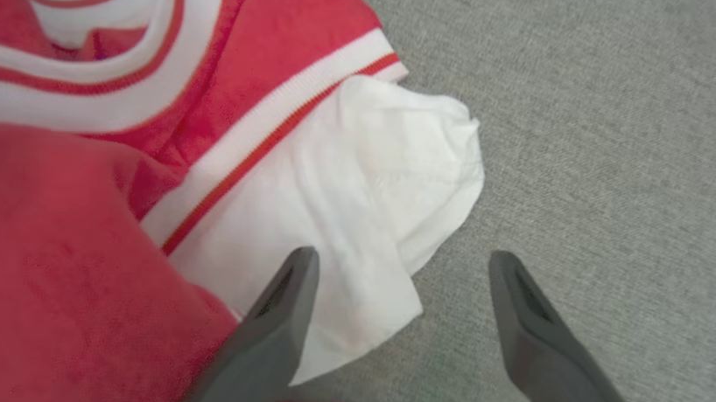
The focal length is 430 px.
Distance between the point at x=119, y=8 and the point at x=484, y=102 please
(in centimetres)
11.2 cm
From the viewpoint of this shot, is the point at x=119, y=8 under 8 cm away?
No
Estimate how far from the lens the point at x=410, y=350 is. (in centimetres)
12.5 cm
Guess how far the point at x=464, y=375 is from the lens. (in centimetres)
12.5 cm
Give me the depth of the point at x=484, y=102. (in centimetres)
13.4 cm
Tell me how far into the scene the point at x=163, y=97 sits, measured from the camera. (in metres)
0.122 m
